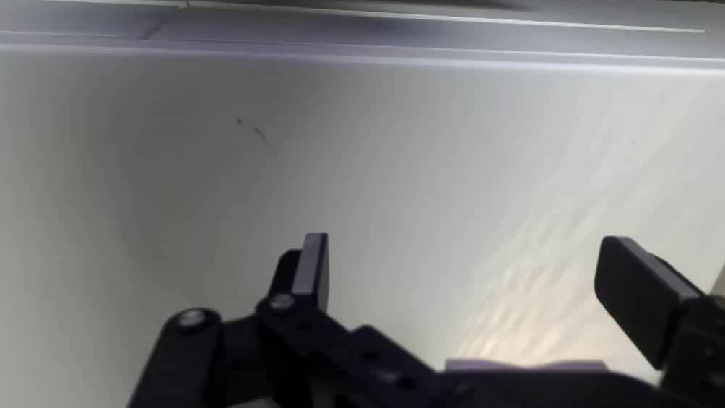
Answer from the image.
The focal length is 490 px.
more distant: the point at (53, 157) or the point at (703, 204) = the point at (703, 204)
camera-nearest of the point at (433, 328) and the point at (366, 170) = the point at (366, 170)
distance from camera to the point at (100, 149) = 28.7 centimeters
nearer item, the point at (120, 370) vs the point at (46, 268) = the point at (46, 268)
